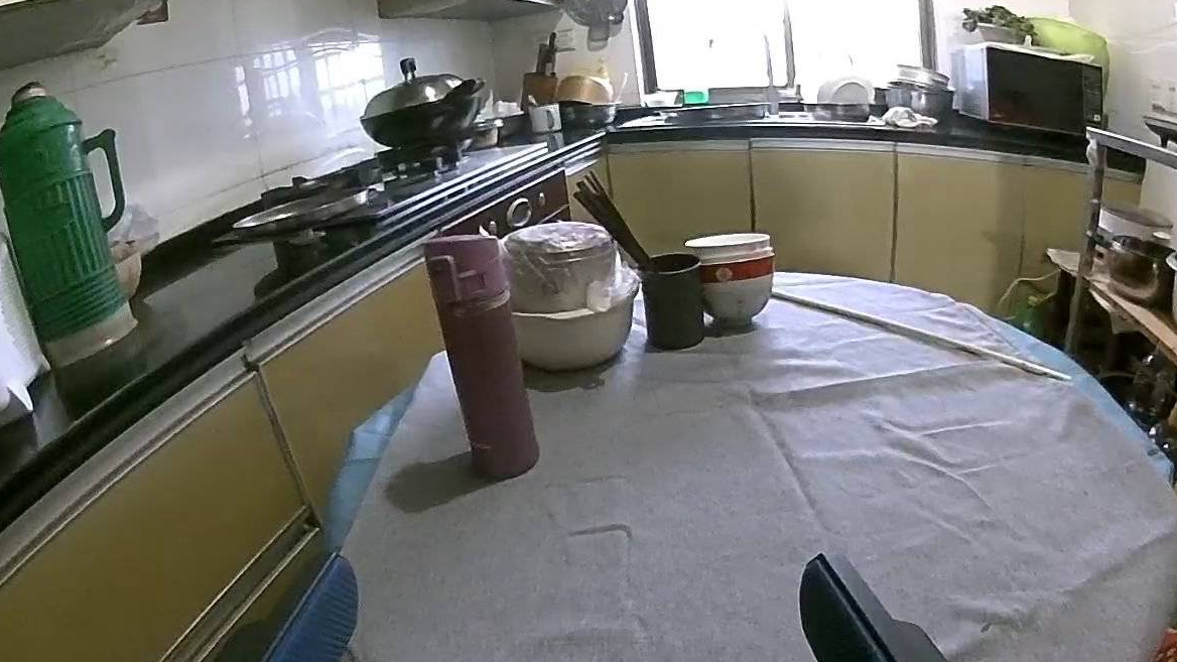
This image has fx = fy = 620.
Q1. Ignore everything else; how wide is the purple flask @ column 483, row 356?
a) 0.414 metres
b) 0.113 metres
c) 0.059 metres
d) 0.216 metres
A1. c) 0.059 metres

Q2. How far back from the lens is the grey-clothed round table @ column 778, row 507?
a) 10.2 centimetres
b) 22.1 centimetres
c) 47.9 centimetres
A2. c) 47.9 centimetres

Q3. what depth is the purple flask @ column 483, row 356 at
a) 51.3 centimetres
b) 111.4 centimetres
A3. a) 51.3 centimetres

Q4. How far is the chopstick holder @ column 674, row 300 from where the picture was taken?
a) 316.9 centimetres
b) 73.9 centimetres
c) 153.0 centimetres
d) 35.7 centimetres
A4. b) 73.9 centimetres

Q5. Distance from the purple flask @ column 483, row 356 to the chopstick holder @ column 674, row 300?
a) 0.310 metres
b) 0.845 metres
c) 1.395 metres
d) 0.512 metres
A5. a) 0.310 metres

